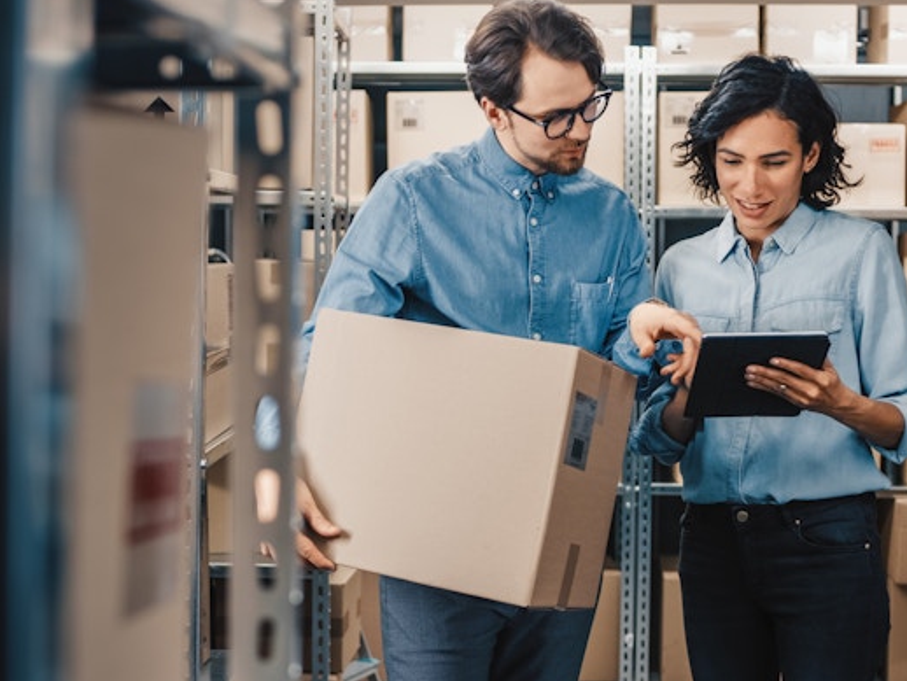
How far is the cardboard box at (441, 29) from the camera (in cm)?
357.0
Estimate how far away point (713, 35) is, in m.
3.564
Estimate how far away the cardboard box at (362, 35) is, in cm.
360.7
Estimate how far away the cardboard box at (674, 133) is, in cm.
350.4
